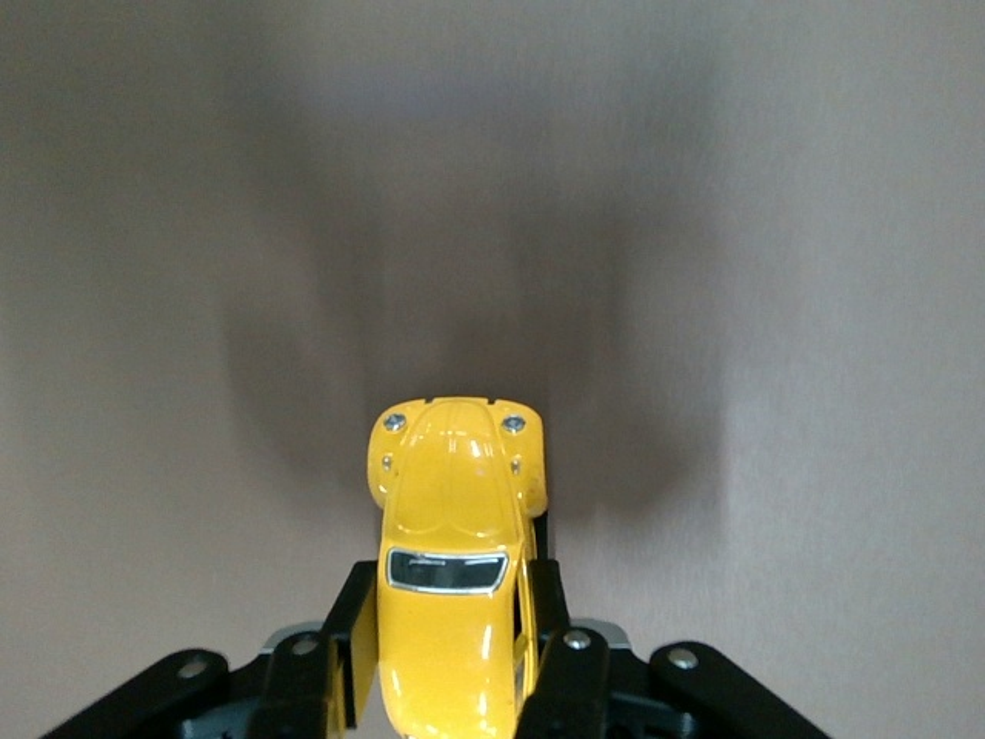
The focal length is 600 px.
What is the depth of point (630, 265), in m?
0.152
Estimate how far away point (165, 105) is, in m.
0.167
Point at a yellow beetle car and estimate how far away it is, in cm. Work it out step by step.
Location: (456, 462)
Edge pixels: (379, 568), (527, 568)
Size in pixels = 527 - 379 = 148 px
Physical size: about 3.4 cm
Depth = focal length * physical size / size in pixels = 600 * 3.4 / 148 = 13.8 cm
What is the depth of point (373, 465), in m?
0.146
